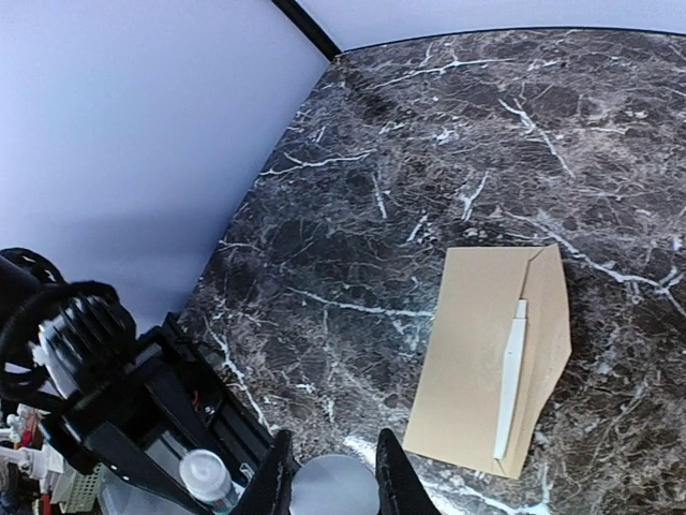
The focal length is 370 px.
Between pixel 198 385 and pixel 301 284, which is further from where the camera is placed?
pixel 198 385

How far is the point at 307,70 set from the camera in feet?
2.587

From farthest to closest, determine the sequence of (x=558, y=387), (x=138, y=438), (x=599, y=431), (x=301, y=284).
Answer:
(x=301, y=284), (x=558, y=387), (x=599, y=431), (x=138, y=438)

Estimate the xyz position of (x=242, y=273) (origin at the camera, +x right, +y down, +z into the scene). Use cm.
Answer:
(-15.5, 2.5, 61.9)

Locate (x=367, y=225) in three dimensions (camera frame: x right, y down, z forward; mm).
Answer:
(45, -43, 487)

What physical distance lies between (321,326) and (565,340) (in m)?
0.294

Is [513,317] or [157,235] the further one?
[157,235]

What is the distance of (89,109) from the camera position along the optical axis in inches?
20.38

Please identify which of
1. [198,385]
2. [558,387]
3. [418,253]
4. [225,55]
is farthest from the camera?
[225,55]

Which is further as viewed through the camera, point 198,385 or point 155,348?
point 198,385

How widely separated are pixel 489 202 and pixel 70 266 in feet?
2.255

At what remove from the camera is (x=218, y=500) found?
0.148m

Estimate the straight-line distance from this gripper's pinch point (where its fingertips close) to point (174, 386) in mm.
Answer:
129

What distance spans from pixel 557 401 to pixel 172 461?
579mm

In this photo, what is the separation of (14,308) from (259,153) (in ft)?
2.156

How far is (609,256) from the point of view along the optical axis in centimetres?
27.7

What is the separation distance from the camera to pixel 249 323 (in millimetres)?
554

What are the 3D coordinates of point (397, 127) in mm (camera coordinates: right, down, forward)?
(98, -201, 534)

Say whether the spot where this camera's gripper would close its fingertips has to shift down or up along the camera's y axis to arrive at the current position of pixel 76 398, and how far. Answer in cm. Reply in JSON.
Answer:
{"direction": "down", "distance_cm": 2.4}

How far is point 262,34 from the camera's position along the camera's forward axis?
0.694m

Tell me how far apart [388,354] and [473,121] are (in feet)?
1.047

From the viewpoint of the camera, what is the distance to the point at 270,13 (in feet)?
2.266

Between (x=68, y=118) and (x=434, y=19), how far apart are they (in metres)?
0.682

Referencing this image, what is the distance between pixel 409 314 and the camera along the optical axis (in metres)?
0.391

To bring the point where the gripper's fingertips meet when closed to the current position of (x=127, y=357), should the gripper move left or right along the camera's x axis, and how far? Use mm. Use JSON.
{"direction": "left", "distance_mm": 119}

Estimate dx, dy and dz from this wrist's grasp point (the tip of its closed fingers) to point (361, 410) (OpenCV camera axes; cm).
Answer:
(3.1, 11.2, 28.1)

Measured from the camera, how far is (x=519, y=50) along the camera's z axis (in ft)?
1.448
